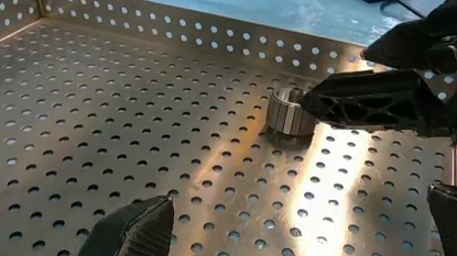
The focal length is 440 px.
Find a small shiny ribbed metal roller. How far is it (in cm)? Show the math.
Position in the image: (287, 118)
Edges: (291, 88), (291, 134)
Size in pixels = 134 - 88 = 46 px
Actual size ≈ 3.3 cm
Depth = focal length * actual size / size in pixels = 440 * 3.3 / 46 = 31.6 cm
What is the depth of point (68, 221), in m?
0.235
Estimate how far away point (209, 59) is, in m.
0.384
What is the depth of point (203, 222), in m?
0.239
